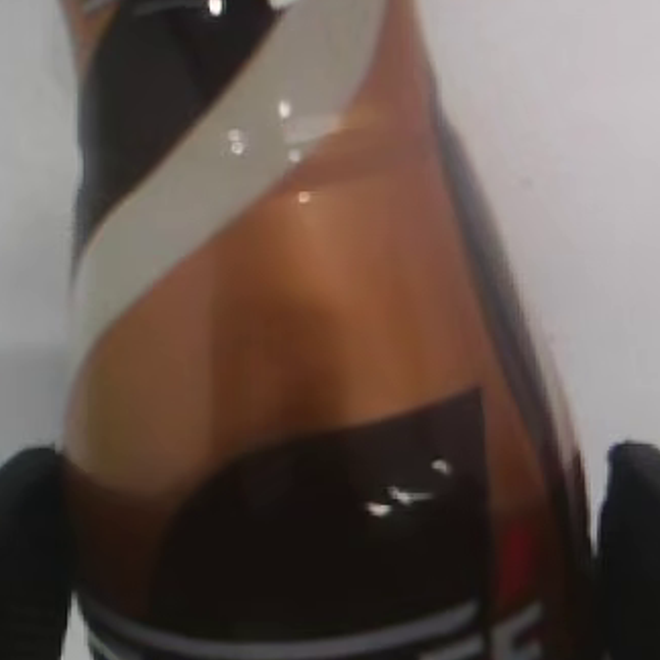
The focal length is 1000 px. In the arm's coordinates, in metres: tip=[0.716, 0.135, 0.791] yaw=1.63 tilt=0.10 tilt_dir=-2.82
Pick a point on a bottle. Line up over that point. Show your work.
Bottle: at (326, 500)
Going straight down, the gripper lands at: (335, 518)
Offset right in the picture ≈ 0.000 m
Offset up in the picture ≈ 0.020 m
Picture right, in the arm's axes = (cos(yaw), sin(yaw)) = (cos(1.63), sin(1.63)) = (-0.059, 0.998)
Picture up, in the arm's axes = (-sin(yaw), cos(yaw)) = (-0.998, -0.059)
Move = offset right × picture right + offset up × picture up = 0.000 × (-0.059, 0.998) + 0.020 × (-0.998, -0.059) = (-0.020, -0.001) m
New position = tip + move = (0.716, 0.135) + (-0.020, -0.001) = (0.696, 0.134) m
Distance to move = √((-0.020)² + (-0.001)²) = 0.02002 m
Lined up already (within 0.02 m)? 0.02002 ≥ 0.02, so no
